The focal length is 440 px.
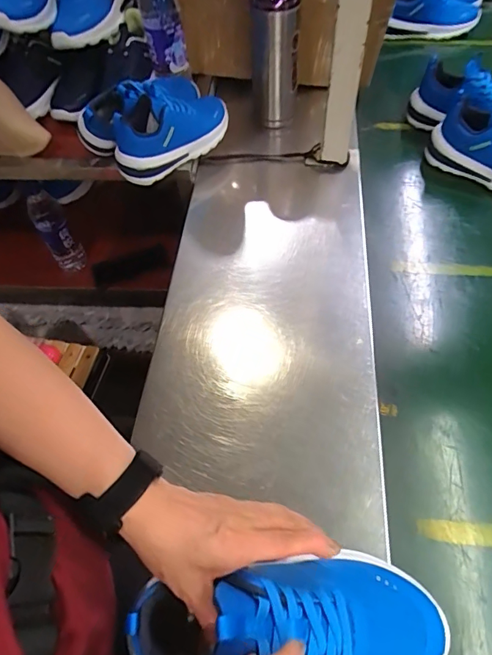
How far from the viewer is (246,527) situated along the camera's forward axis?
328 mm

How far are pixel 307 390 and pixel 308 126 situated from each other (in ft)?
1.835

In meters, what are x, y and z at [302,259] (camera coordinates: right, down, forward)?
(0.083, -0.099, 0.627)

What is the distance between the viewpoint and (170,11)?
2.114 feet

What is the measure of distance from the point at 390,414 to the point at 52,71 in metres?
0.778

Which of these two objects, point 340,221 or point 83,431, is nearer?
point 83,431

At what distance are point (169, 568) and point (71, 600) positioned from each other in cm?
6.3

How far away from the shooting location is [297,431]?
1.571ft

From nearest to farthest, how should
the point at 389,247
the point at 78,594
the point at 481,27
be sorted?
1. the point at 78,594
2. the point at 389,247
3. the point at 481,27

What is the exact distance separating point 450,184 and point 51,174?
67.6cm

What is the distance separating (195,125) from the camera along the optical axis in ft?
2.115

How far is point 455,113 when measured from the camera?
2.357ft

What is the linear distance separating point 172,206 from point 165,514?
80.7 cm

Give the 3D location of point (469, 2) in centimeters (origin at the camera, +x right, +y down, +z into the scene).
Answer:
(56.0, -81.6, 103.8)

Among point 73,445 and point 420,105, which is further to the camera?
point 420,105

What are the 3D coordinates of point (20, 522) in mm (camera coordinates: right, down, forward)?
(-140, 121, 284)

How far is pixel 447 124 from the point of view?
712 millimetres

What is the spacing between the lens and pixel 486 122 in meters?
0.682

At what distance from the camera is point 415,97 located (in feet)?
2.548

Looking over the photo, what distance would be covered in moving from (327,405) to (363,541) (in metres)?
0.138

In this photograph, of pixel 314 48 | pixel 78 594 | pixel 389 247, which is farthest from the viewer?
pixel 314 48

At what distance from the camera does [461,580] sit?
0.422 meters

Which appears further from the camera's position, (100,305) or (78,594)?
(100,305)
